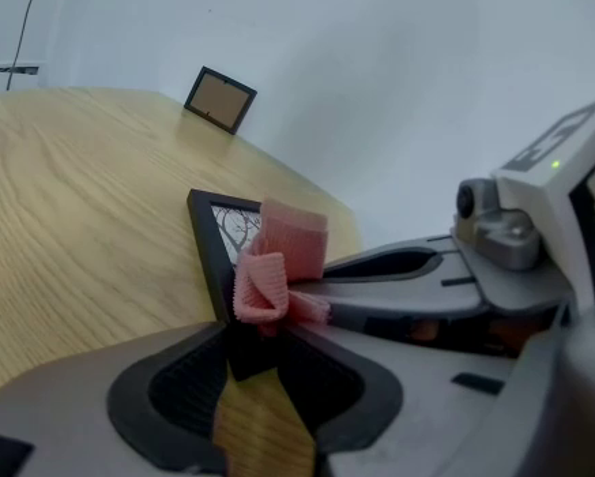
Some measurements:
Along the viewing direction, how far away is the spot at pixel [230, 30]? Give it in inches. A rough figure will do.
Approx. 12 in.

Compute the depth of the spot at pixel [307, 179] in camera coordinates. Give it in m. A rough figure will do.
Approx. 0.46 m.

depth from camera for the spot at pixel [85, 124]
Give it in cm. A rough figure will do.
Approx. 14 cm.

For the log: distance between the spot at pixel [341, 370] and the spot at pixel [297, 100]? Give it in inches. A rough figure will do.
Approx. 18 in.

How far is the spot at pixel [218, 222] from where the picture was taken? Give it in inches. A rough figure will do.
Approx. 6 in.

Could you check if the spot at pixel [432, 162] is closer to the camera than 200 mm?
Nope.

